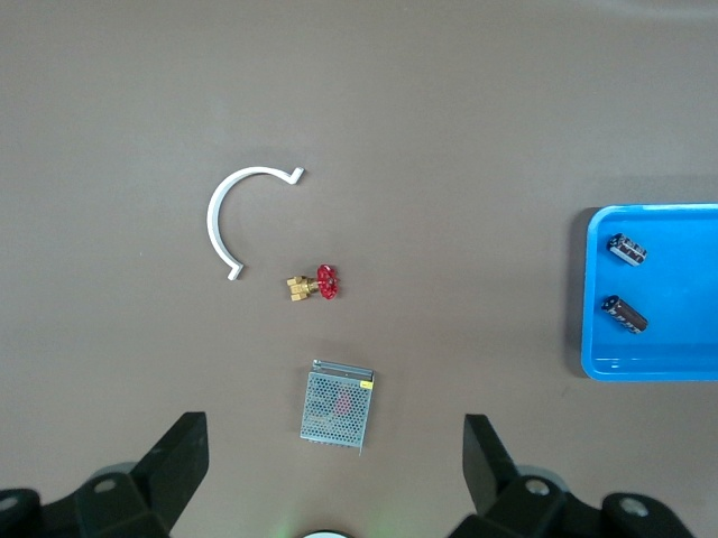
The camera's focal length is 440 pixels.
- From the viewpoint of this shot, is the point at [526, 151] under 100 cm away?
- Yes
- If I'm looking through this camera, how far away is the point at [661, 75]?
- Roughly 62 cm.
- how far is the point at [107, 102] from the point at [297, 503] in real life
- Around 71 cm.
